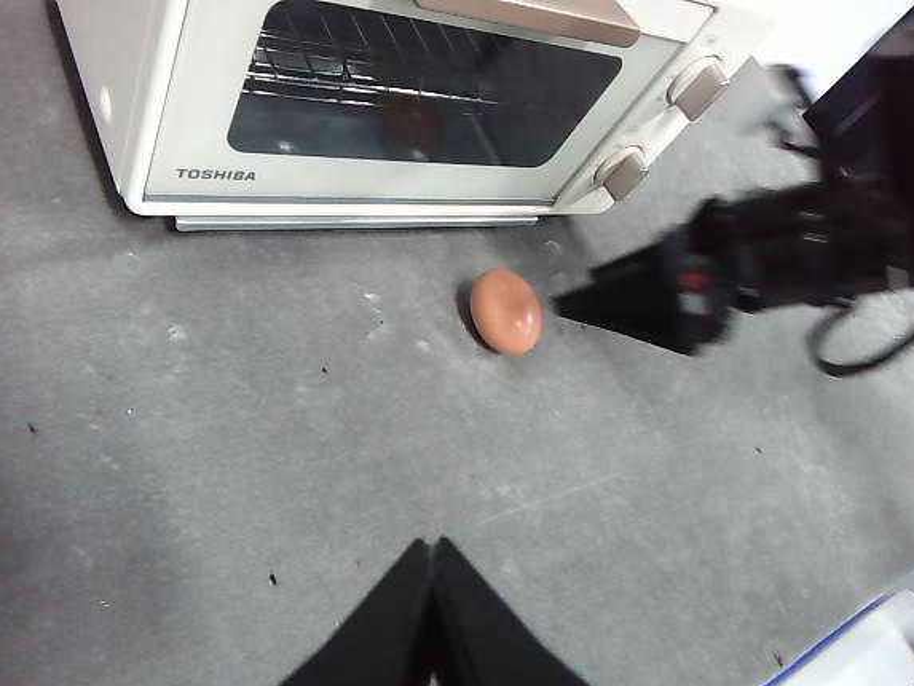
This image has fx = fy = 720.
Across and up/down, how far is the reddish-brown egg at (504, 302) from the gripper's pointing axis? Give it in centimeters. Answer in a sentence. The sideways and vertical offset from the gripper's axis to the reddish-brown egg at (504, 302) is 4.6 centimeters to the right and 4.4 centimeters down.
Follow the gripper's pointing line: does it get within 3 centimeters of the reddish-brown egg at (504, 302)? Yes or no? no
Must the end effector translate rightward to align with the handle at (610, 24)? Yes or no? yes
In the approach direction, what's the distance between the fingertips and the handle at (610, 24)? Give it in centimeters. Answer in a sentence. In the gripper's forward direction, the gap from the tips to the handle at (610, 24) measures 28.2 centimeters.
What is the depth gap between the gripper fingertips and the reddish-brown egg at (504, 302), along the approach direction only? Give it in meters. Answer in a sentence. The reddish-brown egg at (504, 302) lies ahead of the gripper tips, along the gripper axis, by 0.354 meters.
